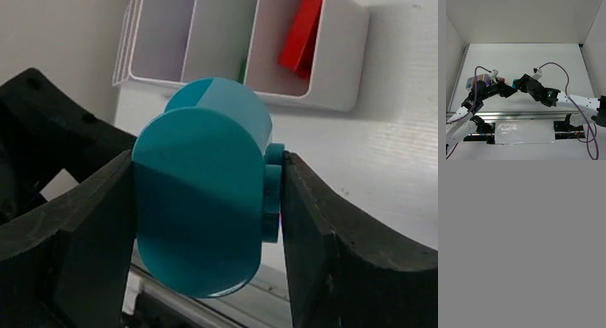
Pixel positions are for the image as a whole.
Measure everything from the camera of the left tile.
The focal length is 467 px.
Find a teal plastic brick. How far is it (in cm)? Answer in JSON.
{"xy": [199, 204], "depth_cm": 13.0}
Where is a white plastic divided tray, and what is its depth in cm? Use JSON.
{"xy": [345, 62], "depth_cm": 37.0}
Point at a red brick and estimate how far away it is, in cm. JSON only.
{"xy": [302, 29], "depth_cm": 36.1}
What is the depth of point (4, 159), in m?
0.206
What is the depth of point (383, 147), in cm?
36.8
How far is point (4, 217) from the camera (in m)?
0.195
